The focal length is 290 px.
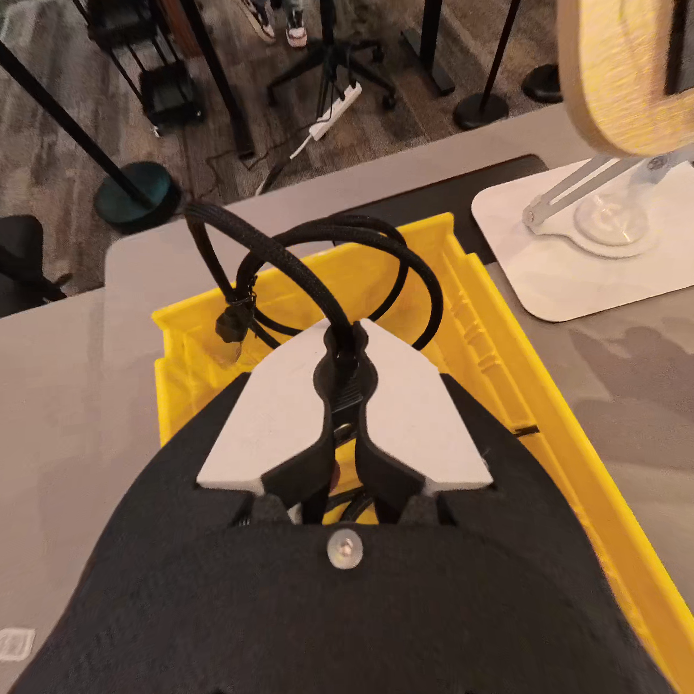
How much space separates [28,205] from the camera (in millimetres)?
1502

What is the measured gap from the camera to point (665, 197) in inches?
11.51

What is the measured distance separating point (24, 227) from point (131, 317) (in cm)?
84.0

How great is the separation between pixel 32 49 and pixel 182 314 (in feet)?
11.405

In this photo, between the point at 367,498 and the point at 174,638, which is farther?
the point at 367,498

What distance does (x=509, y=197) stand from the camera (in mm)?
314

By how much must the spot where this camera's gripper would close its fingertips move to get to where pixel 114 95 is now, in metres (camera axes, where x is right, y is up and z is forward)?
(-1.401, 1.508, 1.613)

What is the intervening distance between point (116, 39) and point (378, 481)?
6.522 ft

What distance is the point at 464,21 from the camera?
1.650 m

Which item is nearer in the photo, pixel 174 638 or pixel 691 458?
pixel 174 638

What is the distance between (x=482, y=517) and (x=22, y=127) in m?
2.922

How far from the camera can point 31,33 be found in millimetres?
2126

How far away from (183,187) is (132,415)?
60.59 inches

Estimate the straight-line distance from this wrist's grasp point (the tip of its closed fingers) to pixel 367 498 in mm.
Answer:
150

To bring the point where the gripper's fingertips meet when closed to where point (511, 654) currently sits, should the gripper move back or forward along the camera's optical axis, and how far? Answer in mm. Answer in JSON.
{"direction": "back", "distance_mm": 104}

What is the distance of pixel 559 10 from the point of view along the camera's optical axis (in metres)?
0.110

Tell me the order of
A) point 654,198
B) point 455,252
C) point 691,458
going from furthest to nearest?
1. point 654,198
2. point 691,458
3. point 455,252

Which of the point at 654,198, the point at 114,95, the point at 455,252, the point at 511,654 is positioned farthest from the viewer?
the point at 114,95

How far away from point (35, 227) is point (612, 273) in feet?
4.157

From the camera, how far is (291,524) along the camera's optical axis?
5.2 centimetres

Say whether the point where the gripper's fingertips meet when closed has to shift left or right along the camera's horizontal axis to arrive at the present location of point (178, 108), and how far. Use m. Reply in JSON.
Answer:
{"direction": "left", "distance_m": 0.858}

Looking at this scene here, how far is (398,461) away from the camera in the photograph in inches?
2.63

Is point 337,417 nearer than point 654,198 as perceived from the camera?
Yes

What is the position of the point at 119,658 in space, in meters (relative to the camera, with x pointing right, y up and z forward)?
(-0.030, -0.041, 0.038)

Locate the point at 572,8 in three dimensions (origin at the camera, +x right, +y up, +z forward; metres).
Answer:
(0.082, 0.123, 0.106)

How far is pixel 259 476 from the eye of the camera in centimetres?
6.4

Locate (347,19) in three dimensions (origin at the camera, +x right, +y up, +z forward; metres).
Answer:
(0.003, 1.986, 1.764)
